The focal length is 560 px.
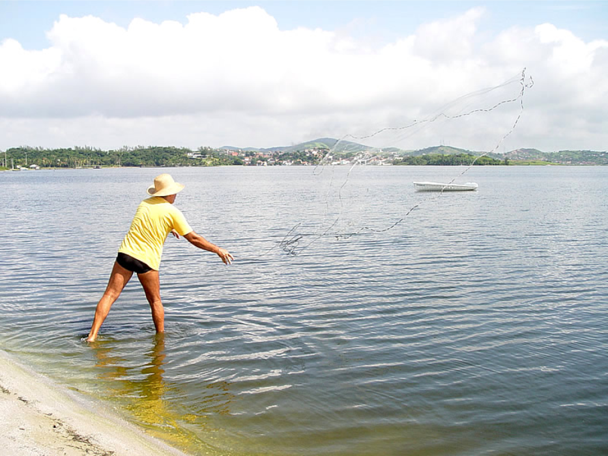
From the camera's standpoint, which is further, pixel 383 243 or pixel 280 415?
pixel 383 243

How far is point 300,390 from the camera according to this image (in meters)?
7.00

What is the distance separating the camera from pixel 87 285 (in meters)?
13.2

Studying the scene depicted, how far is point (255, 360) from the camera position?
799 cm

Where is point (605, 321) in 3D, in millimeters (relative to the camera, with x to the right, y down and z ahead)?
(5390, 1674, 9969)

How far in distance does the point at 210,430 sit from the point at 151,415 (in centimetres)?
74

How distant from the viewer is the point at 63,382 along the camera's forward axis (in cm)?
707

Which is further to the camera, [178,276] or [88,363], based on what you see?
[178,276]

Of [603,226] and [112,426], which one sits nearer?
[112,426]

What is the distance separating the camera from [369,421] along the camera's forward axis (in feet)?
20.4

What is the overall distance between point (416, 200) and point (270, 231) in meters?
19.4

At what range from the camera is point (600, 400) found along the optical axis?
677cm

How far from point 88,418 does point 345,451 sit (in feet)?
8.54

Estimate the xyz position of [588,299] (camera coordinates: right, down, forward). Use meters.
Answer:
(5.88, 1.49, 11.53)

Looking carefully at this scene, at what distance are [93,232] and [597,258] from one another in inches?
783

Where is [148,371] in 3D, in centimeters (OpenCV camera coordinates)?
(-209, 194, 751)

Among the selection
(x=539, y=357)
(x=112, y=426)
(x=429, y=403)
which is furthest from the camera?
(x=539, y=357)

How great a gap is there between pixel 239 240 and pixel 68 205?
2609 cm

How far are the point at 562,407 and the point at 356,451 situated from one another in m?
2.72

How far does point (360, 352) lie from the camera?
27.3ft

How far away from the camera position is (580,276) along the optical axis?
14.0m

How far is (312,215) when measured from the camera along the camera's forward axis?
2989cm

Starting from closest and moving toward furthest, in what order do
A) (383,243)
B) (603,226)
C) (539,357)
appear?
(539,357)
(383,243)
(603,226)
